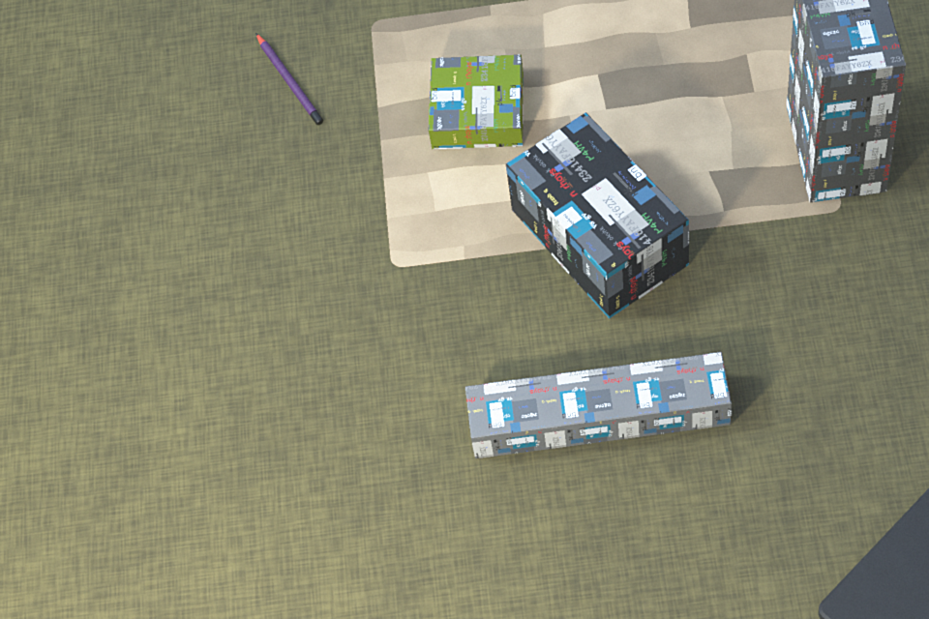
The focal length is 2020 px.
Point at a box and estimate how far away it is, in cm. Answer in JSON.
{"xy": [598, 215], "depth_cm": 153.7}
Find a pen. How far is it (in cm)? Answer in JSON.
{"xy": [290, 80], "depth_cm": 170.6}
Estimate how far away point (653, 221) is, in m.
1.529
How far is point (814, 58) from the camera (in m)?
1.482
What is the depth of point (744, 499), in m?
1.481
